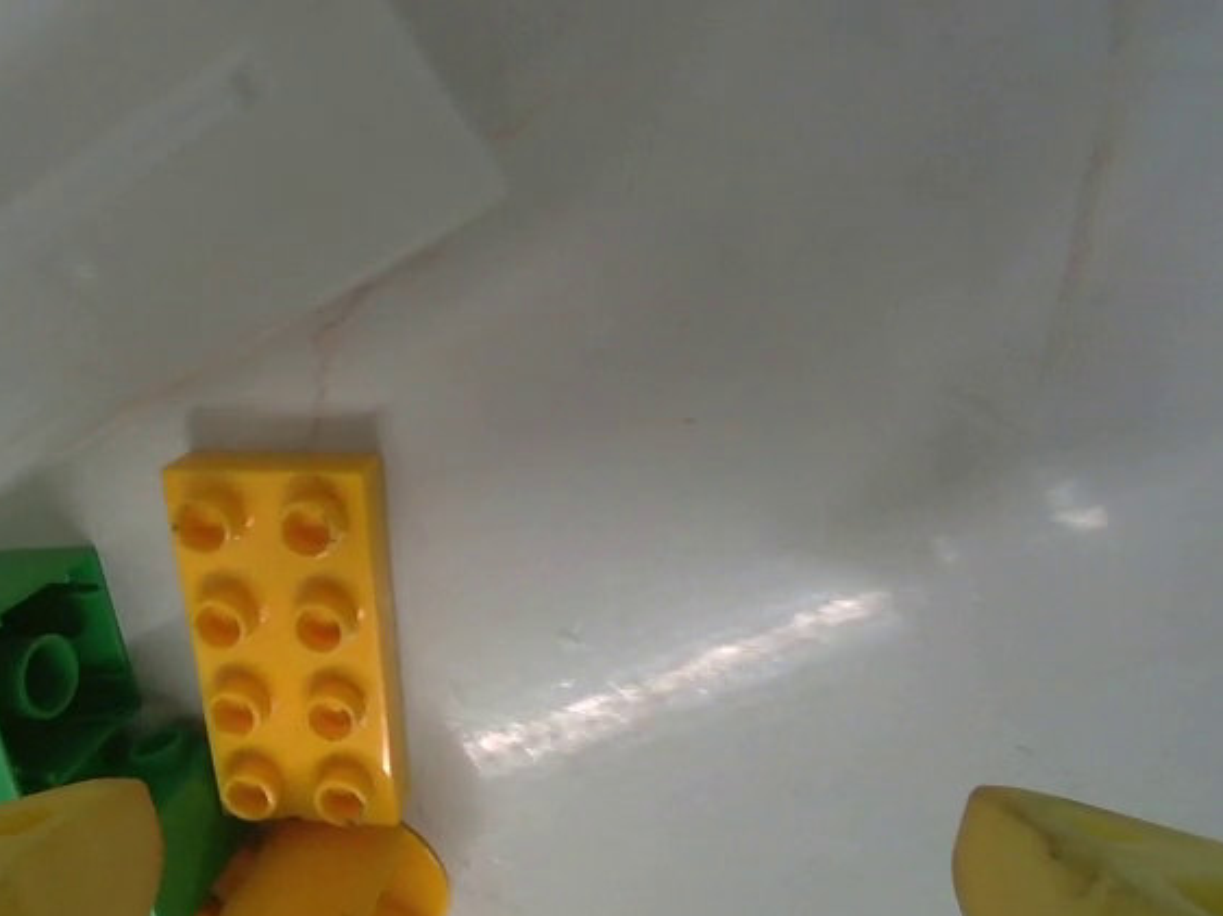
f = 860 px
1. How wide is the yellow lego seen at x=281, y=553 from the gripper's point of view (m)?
I'd put it at 0.031 m.
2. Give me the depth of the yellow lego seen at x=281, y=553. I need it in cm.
Close to 13.0 cm.
